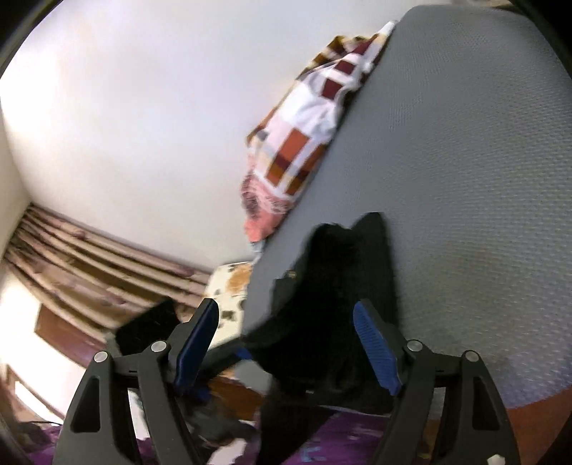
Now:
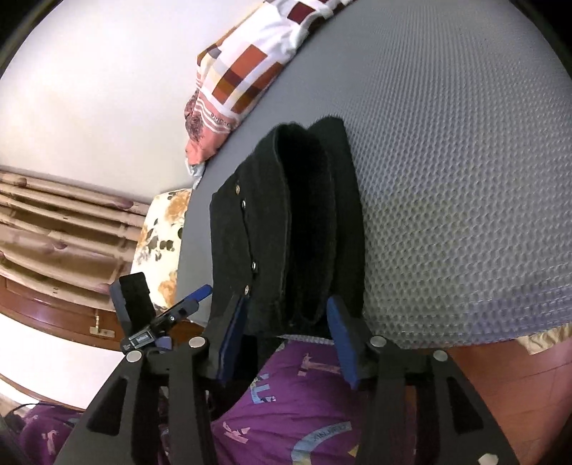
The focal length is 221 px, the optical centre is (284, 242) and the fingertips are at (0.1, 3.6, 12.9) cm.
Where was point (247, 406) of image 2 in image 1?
[296, 464]
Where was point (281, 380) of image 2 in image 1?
[332, 442]
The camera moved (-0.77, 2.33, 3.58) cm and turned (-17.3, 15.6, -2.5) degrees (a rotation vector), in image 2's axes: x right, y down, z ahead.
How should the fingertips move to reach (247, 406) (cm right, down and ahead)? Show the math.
Same point in image 1: (296, 464)
Lens distortion: too large to triangulate
Depth by eye ~ 19.3 cm
Right of the camera ~ -4.1 cm
Down from the camera ~ 18.3 cm
Offset = (right, down, depth) - fingertips = (-4.1, 18.3, 19.3) - (0.1, 3.6, 12.9) = (-4.2, 14.7, 6.4) cm
Is that point where the fingertips would close? no
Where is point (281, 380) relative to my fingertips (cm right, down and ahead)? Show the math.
Same point in image 1: (332, 442)
Lens distortion: too large to triangulate
Depth by eye ~ 19.3 cm
Right of the camera ~ -0.3 cm
Down from the camera ~ 14.0 cm
Offset = (right, down, depth) - fingertips = (-0.3, 14.0, 19.3) - (0.1, 3.6, 12.9) = (-0.4, 10.4, 6.4) cm
Is that point where the fingertips would close? no
